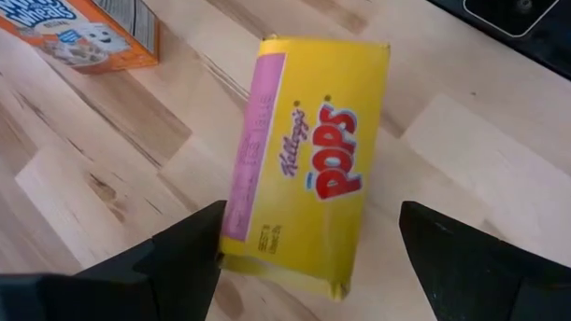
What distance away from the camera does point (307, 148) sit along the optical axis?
0.269ft

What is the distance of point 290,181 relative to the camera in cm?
8.1

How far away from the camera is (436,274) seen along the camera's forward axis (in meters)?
0.08

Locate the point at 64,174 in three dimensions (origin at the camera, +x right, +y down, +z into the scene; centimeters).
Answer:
(-18.3, 1.1, 25.2)

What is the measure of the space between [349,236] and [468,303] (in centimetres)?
3.2

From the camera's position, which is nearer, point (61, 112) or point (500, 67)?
point (500, 67)

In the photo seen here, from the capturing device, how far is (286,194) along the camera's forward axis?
0.265 ft

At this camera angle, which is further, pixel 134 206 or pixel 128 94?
pixel 128 94

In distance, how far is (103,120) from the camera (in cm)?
25.4

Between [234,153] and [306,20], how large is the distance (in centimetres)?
11.7

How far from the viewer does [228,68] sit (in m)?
0.24

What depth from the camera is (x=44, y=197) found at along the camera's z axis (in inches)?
9.90

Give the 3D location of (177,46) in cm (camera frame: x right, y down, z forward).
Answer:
(-9.0, -9.5, 25.4)

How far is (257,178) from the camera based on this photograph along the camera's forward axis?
0.08m

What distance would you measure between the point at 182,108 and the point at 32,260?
0.560 ft

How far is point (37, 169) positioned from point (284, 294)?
9.16 inches

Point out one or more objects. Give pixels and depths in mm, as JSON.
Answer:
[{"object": "yellow cereal box", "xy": [308, 156], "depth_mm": 82}]

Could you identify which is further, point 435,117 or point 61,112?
point 61,112
